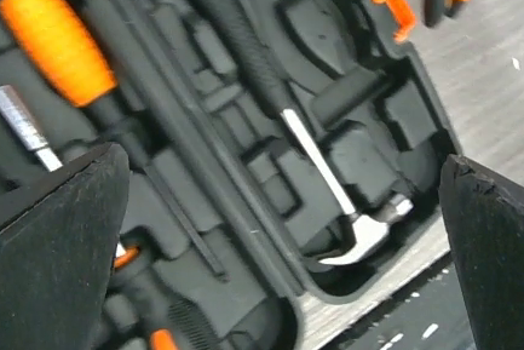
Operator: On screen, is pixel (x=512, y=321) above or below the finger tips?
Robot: below
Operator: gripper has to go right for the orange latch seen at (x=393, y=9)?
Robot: yes
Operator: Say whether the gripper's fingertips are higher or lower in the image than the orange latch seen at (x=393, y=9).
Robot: lower
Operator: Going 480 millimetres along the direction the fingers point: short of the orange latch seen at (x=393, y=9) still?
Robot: no
